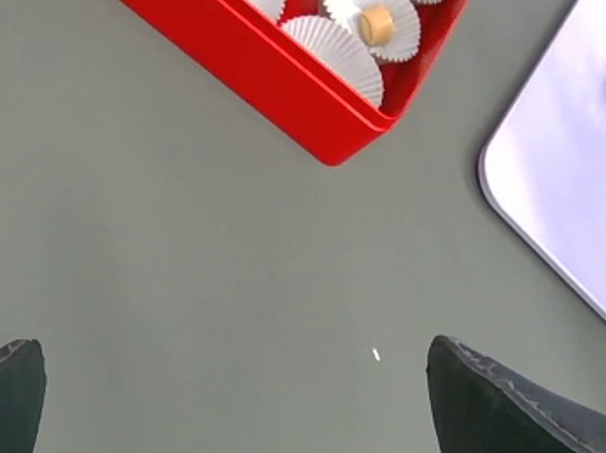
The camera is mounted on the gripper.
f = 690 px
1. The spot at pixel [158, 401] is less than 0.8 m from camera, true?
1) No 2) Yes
2
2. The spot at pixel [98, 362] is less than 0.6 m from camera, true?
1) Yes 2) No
1
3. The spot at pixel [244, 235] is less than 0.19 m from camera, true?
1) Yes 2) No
2
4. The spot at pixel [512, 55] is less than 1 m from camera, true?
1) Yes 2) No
1
